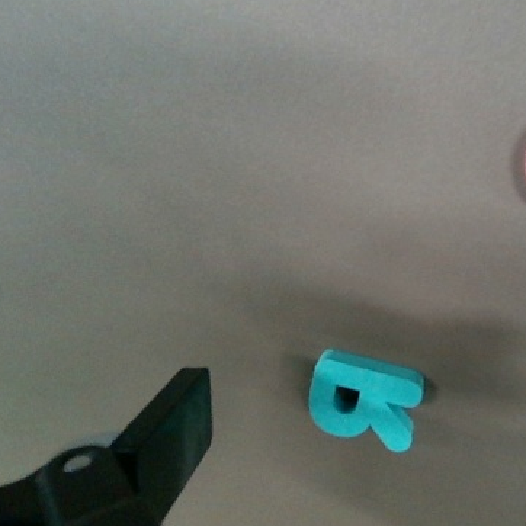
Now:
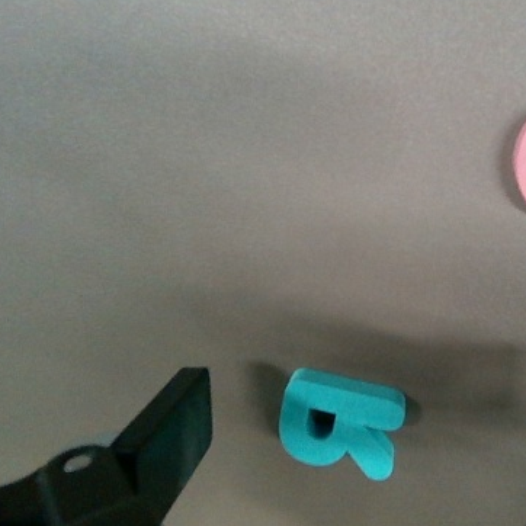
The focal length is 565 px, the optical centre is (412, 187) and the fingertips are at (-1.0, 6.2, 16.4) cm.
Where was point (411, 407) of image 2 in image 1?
[429, 387]
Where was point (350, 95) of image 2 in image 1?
[371, 96]
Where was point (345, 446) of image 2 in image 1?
[367, 421]
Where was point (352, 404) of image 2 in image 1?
[374, 383]
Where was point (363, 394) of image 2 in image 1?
[385, 374]
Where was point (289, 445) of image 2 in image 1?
[318, 418]
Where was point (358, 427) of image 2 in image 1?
[379, 404]
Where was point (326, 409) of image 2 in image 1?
[351, 386]
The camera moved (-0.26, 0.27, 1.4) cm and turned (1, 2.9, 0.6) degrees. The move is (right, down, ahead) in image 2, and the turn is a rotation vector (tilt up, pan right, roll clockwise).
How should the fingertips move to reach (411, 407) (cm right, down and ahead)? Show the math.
Match in image 1: (429, 387)
Lens distortion: small
Corrected for the turn = (429, 387) rotated by (-1, -2.9, -0.6) degrees = (403, 398)
Parallax in y = 398 − 407 = -9 px, too small to triangulate
Depth ≈ 16.2 cm
Right of the camera = (x − centre x) × depth / focal length = (411 − 412) × 16.2 / 565 = 0.0 cm
Down from the camera = (y − centre y) × depth / focal length = (407 − 187) × 16.2 / 565 = 6.3 cm
Offset = (right, down, depth) − fingertips = (0.0, 6.3, 16.2) − (-1.0, 6.2, 16.4) = (1.0, 0.1, -0.2) cm
Is that point where the fingertips would close? yes
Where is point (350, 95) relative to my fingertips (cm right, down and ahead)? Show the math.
Match in image 1: (371, 96)
Lens distortion: small, but the point shifts too little to triangulate reliably
Depth ≈ 14.7 cm
Right of the camera = (x − centre x) × depth / focal length = (350 − 412) × 14.7 / 565 = -1.6 cm
Down from the camera = (y − centre y) × depth / focal length = (95 − 187) × 14.7 / 565 = -2.4 cm
Offset = (right, down, depth) − fingertips = (-1.6, -2.4, 14.7) − (-1.0, 6.2, 16.4) = (-0.6, -8.6, -1.7) cm
Is that point where the fingertips would close? no
